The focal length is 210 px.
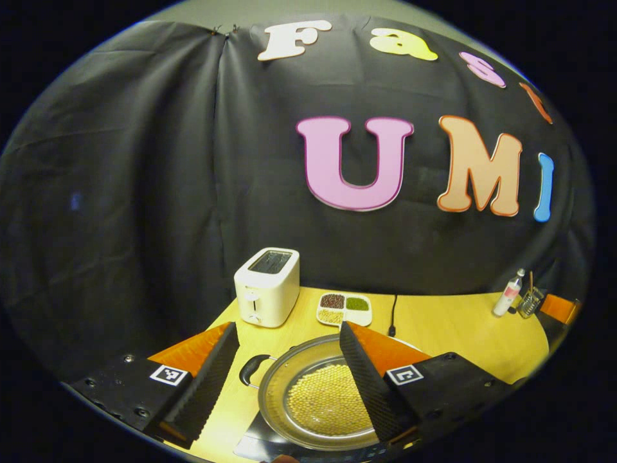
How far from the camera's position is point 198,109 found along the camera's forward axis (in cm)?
50.6

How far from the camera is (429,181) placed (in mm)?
483

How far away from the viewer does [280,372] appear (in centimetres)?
22.9

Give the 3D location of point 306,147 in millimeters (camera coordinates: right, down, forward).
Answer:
(0, -274, 547)

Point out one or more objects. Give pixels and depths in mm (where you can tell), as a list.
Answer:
- pot [321,402]
- black cord [392,316]
- induction cooktop [254,447]
- white toaster [266,287]: 415 mm
- divided white dish [344,308]: 524 mm
- table [456,334]

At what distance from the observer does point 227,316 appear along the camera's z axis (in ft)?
1.564

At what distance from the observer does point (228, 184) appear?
0.629m

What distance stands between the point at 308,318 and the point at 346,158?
50.1 centimetres

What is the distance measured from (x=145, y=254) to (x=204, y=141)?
460 mm

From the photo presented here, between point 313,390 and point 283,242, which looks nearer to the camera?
point 313,390

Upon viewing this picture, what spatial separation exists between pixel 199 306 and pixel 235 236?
356mm

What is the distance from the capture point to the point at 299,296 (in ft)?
1.969

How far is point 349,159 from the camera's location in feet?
1.744

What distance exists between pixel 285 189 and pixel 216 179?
0.256m

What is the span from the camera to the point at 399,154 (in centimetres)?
48.1

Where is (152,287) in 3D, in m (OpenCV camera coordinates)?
(-0.482, 0.199, 0.481)
